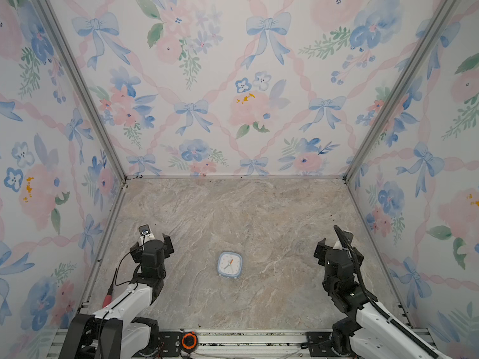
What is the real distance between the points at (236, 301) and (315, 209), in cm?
56.7
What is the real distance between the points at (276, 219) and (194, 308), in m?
0.52
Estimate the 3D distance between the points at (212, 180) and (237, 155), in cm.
18.2
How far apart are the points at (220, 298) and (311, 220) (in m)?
0.54
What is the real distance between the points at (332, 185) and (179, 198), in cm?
77.6
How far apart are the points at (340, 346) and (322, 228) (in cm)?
48.5
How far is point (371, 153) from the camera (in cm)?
109.7
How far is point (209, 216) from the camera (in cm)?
108.5
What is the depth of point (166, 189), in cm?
118.6
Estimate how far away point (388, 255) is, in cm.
99.6
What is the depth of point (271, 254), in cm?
96.6
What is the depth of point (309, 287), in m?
0.88
